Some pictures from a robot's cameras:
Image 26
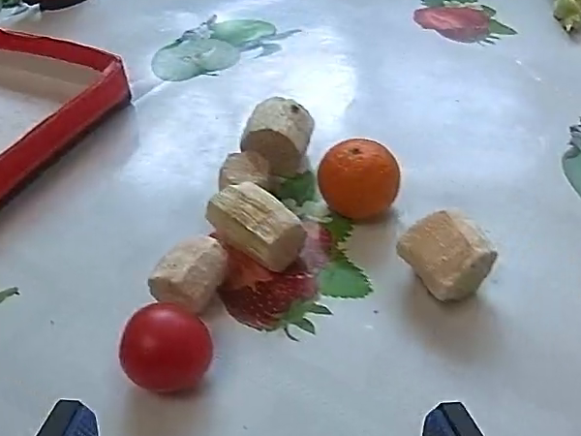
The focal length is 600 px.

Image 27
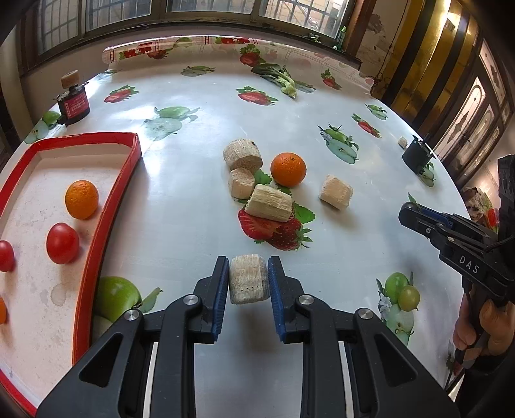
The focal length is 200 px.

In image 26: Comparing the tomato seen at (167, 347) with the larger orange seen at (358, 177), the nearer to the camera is the tomato.
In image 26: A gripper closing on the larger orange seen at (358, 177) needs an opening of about 3.7 cm.
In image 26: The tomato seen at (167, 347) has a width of 3.3 cm.
